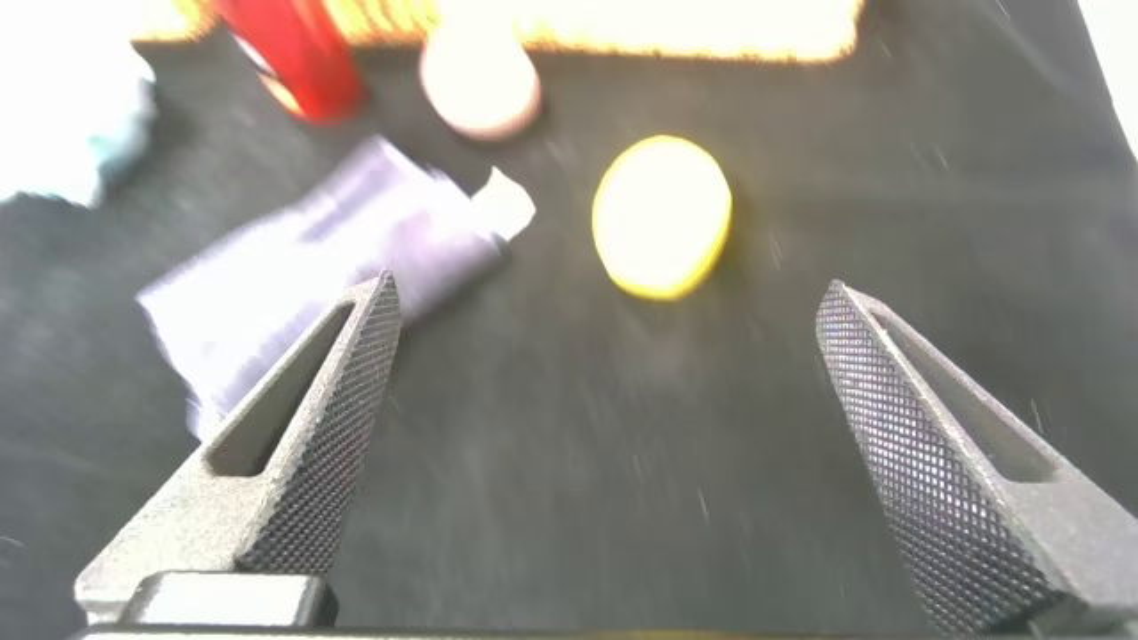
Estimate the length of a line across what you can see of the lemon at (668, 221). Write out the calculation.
Real size ≈ 6.8 cm
Endpoints: (595, 190), (723, 244)
Size in the image = √((723 - 595)² + (244 - 190)²) = 139 px
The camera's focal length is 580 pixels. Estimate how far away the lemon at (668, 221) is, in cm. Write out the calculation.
Distance from the camera = focal length · real size / size in the image = 580 · 6.8 / 139 = 28.4 cm
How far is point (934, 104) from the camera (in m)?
0.35
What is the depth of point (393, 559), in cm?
27.0
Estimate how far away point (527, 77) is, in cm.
34.8
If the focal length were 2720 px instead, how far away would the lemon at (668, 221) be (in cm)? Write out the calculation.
Distance from the camera = focal length · real size / size in the image = 2720 · 6.8 / 139 = 133.1 cm
